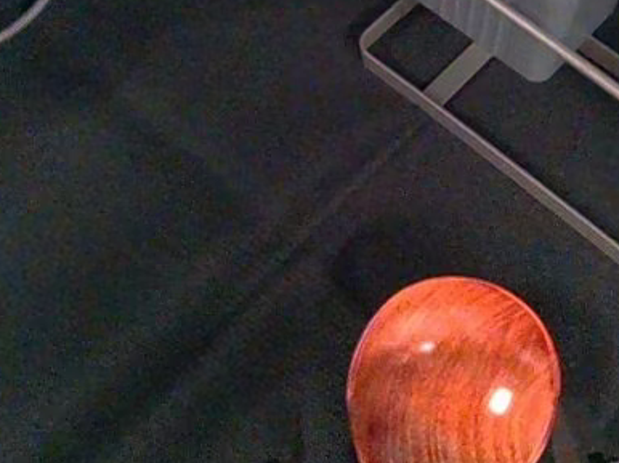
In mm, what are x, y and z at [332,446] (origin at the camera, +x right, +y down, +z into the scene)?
(8, 69, 208)

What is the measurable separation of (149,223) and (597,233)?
16.1 cm

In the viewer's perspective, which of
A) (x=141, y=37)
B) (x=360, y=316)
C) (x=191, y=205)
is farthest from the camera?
(x=141, y=37)

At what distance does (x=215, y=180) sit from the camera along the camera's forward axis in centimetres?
24.4

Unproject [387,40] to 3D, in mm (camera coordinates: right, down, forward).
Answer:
(32, -78, 253)

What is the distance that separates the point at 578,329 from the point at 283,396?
101 mm

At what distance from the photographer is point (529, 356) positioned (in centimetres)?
18.2

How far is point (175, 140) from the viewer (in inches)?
9.94

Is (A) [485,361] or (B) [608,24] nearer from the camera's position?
(A) [485,361]

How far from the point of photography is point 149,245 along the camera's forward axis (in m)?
0.240

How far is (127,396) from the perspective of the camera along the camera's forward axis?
0.736ft

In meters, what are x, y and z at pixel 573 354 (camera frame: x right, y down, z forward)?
(0.087, 0.041, 0.204)

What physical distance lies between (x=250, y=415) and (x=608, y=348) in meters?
0.120

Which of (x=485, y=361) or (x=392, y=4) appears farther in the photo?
(x=392, y=4)

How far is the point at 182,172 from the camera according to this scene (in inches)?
9.74

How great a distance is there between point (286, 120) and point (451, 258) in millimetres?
84

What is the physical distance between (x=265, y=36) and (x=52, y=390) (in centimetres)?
15.5

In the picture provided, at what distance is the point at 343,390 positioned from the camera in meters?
0.213

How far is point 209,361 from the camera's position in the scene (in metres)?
0.223

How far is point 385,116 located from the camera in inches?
9.56

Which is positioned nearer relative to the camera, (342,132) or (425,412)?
(425,412)

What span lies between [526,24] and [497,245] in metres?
0.086

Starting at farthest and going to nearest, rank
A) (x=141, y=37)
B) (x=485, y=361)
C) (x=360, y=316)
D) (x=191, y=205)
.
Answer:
1. (x=141, y=37)
2. (x=191, y=205)
3. (x=360, y=316)
4. (x=485, y=361)
